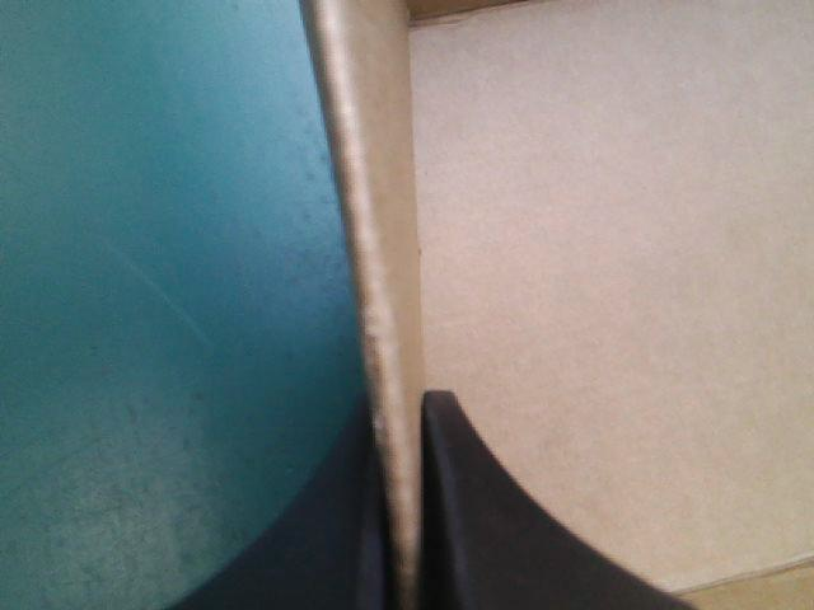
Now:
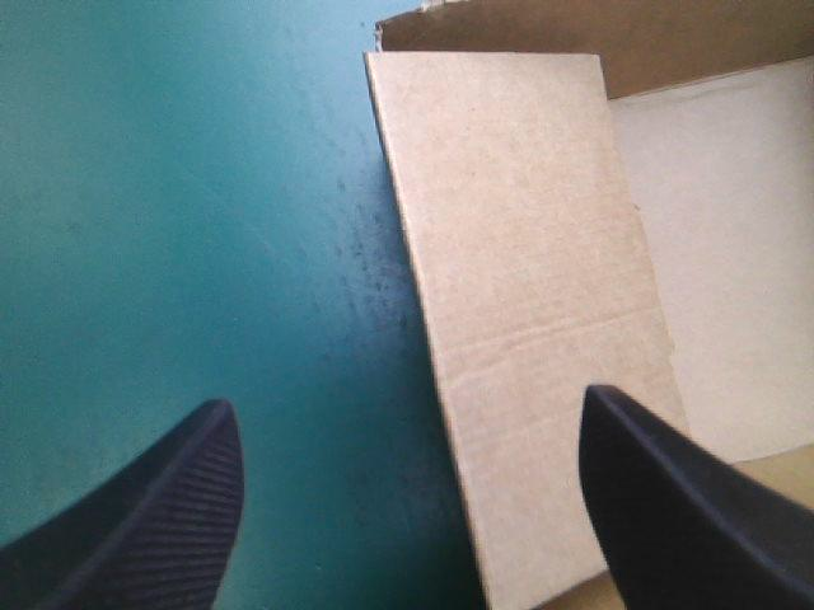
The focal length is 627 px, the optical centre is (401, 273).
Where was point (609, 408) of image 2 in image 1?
on the gripper
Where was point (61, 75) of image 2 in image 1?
out of view
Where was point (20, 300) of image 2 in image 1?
out of view
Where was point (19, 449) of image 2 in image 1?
out of view
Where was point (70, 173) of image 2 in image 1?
out of view
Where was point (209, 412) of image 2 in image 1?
on the gripper
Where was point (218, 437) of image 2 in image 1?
on the gripper
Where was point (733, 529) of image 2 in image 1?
on the gripper
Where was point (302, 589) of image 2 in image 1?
out of view
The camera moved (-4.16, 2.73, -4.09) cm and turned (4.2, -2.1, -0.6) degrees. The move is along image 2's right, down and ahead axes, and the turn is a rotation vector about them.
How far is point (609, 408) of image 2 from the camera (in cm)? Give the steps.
In image 1: it moves with the camera, so can't triangulate
Depth ≈ 10.4 cm
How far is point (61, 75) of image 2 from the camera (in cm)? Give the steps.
In image 1: out of view, so can't triangulate
Depth ≈ 31.6 cm
